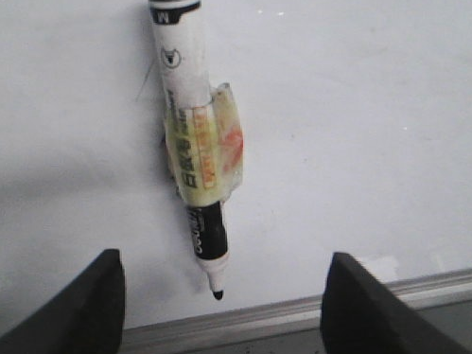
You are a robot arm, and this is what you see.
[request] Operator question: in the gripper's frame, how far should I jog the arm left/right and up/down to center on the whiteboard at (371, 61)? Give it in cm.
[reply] Right: 6.0 centimetres; up: 4.0 centimetres.
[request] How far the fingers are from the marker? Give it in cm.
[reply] 6.2 centimetres.
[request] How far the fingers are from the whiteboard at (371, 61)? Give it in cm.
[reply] 11.6 centimetres.
